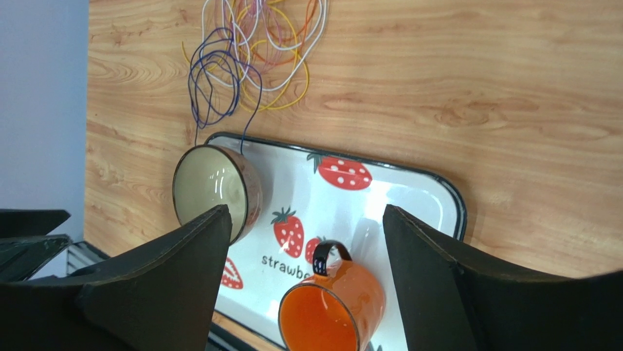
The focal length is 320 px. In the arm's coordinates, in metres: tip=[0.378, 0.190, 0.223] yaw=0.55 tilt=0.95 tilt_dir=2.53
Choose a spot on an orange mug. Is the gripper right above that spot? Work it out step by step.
Orange mug: at (323, 316)
Going straight down, the gripper lands at: (405, 183)
Gap right in the picture ≈ -0.089 m
Gap up in the picture ≈ -0.154 m
Picture right, in the arm's axes = (cos(yaw), sin(yaw)) = (cos(0.55), sin(0.55)) = (0.853, 0.523)
Picture up, in the arm's axes = (-sin(yaw), cos(yaw)) = (-0.523, 0.853)
Move = gap right × picture right + gap up × picture up = -0.089 × (0.853, 0.523) + (-0.154) × (-0.523, 0.853) = (0.005, -0.178) m
New position = tip + move = (0.378, 0.190) + (0.005, -0.178) = (0.383, 0.012) m
Distance to move = √(0.005² + (-0.178)²) = 0.178 m
Lined up (within 0.02 m)? 0.178 ≥ 0.02, so no
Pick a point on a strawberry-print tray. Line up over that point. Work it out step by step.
Strawberry-print tray: at (329, 189)
Going straight down, the gripper lands at: (405, 183)
Gap right in the picture ≈ -0.089 m
Gap up in the picture ≈ -0.010 m
Picture right, in the arm's axes = (cos(yaw), sin(yaw)) = (cos(0.55), sin(0.55)) = (0.853, 0.523)
Picture up, in the arm's axes = (-sin(yaw), cos(yaw)) = (-0.523, 0.853)
Move = gap right × picture right + gap up × picture up = -0.089 × (0.853, 0.523) + (-0.010) × (-0.523, 0.853) = (-0.071, -0.055) m
New position = tip + move = (0.378, 0.190) + (-0.071, -0.055) = (0.307, 0.135) m
Distance to move = √((-0.071)² + (-0.055)²) = 0.090 m
Already lined up (within 0.02 m)? 0.090 ≥ 0.02, so no
